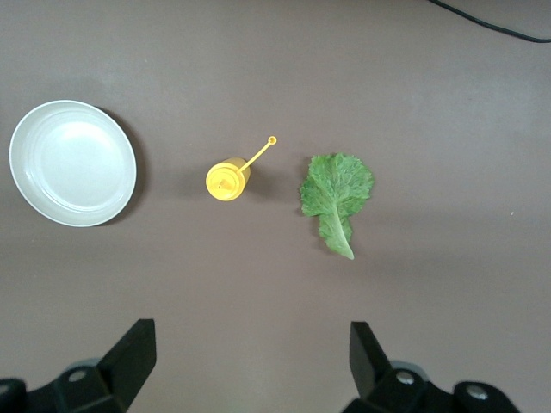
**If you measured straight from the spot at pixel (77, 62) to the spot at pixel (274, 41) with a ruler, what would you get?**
About 12.0 in apart.

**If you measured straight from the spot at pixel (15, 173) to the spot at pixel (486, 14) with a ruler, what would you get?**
About 30.3 in apart.

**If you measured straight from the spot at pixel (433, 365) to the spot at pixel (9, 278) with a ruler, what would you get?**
About 31.1 in apart.

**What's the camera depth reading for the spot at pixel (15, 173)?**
20.6 in, roughly.

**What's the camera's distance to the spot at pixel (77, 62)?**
Looks like 20.1 in.

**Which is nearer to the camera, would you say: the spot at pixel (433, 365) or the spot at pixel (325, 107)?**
The spot at pixel (325, 107) sits closer.

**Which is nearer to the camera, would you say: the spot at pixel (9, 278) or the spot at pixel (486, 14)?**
The spot at pixel (486, 14), it seems.

